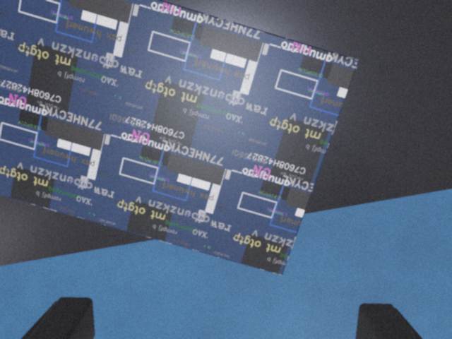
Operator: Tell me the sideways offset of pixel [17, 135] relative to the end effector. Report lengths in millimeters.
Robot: Left 117 mm
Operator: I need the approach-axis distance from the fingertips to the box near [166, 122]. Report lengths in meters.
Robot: Approx. 0.12 m
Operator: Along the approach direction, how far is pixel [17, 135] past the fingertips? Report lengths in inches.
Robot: Approx. 5 in
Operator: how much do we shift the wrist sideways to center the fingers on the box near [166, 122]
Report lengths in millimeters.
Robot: Left 33 mm
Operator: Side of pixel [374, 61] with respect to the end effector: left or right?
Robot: Right
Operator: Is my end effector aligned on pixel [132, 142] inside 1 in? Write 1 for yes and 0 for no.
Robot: 0
